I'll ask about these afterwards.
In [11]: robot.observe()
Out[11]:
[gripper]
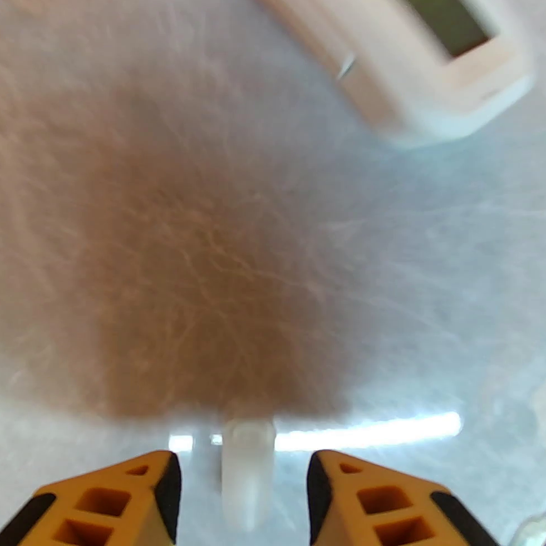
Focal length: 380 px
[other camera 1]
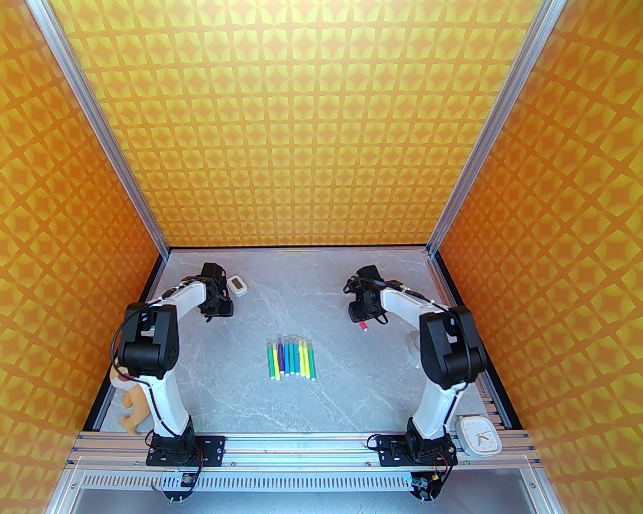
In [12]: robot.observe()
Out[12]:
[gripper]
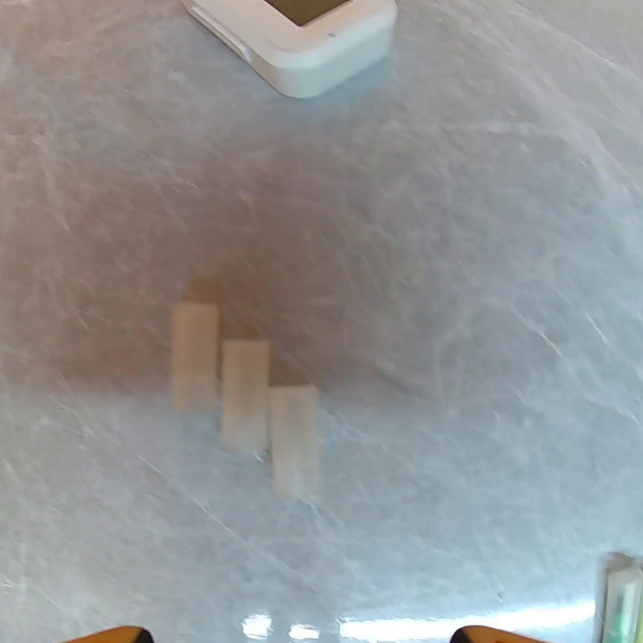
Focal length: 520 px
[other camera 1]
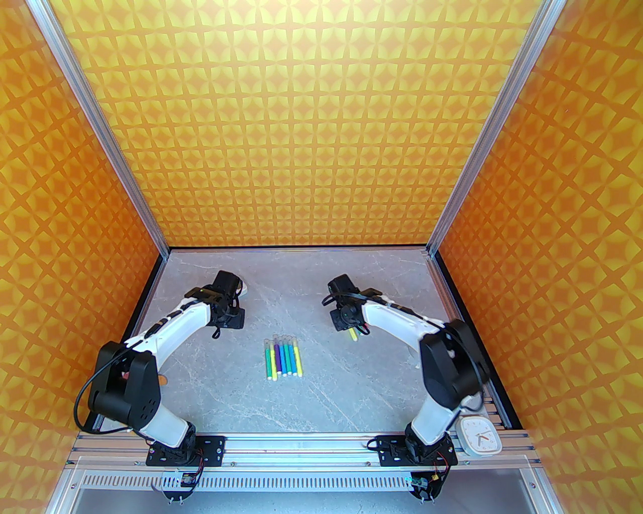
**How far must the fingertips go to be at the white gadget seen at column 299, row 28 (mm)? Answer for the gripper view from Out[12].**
178 mm

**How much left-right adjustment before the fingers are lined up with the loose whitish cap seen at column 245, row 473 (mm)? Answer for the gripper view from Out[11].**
8 mm to the right

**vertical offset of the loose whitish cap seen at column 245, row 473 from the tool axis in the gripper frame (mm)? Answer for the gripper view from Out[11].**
12 mm down

